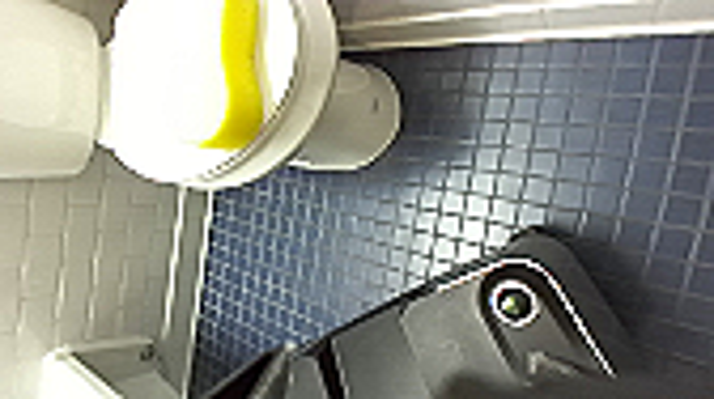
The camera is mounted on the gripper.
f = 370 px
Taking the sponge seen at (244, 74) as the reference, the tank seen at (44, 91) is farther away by 6.8 inches.
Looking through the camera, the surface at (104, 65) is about 28.6 inches away.
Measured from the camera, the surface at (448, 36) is 30.6 inches away.
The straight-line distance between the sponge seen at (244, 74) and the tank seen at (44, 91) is 17.3 inches.
